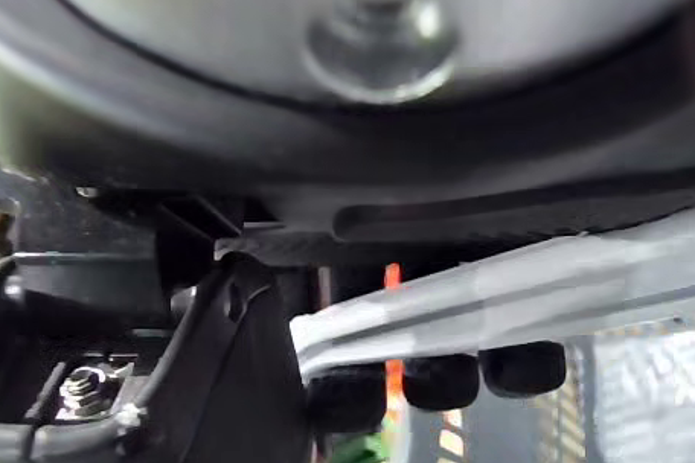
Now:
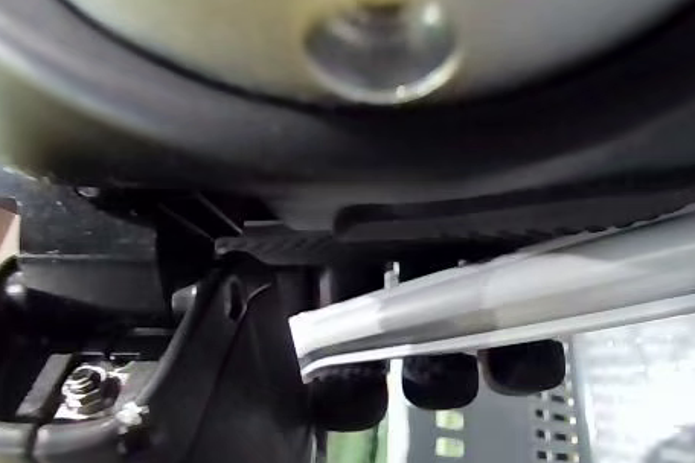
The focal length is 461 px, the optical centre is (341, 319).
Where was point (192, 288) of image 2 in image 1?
on the gripper
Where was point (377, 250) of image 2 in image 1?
on the gripper
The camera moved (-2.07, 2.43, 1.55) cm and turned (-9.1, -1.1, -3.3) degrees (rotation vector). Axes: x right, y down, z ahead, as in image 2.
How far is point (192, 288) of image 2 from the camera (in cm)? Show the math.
In image 1: it moves with the camera, so can't triangulate
Estimated depth ≈ 6.5 cm
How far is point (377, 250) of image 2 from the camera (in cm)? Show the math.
In image 1: it moves with the camera, so can't triangulate
Estimated depth ≈ 9.8 cm
